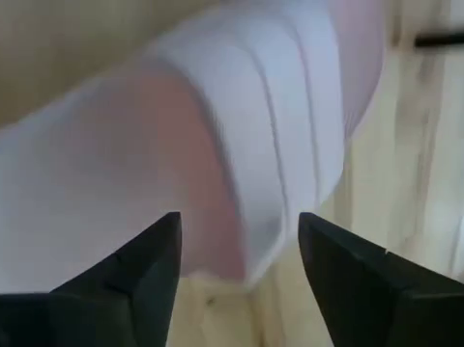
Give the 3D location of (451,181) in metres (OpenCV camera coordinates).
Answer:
(0.213, 0.008, 0.311)

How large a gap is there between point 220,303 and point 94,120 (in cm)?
13.4

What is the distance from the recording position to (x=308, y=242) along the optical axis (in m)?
0.099

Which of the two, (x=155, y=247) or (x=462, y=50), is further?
(x=462, y=50)

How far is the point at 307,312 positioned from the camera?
0.803 ft

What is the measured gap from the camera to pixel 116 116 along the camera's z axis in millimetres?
123

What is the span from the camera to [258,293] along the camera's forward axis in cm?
20.9

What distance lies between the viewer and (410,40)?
0.707 feet

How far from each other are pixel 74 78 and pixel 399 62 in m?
0.204

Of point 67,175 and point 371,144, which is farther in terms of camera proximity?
point 371,144

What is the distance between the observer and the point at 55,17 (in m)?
0.108

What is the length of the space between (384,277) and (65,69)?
0.398 feet

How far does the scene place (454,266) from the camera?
0.382 metres

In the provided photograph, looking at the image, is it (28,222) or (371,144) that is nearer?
(28,222)

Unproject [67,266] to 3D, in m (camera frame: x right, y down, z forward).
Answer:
(-0.070, 0.040, 0.130)

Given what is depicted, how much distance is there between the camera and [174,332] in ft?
0.590

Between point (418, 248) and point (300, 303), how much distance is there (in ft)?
0.522
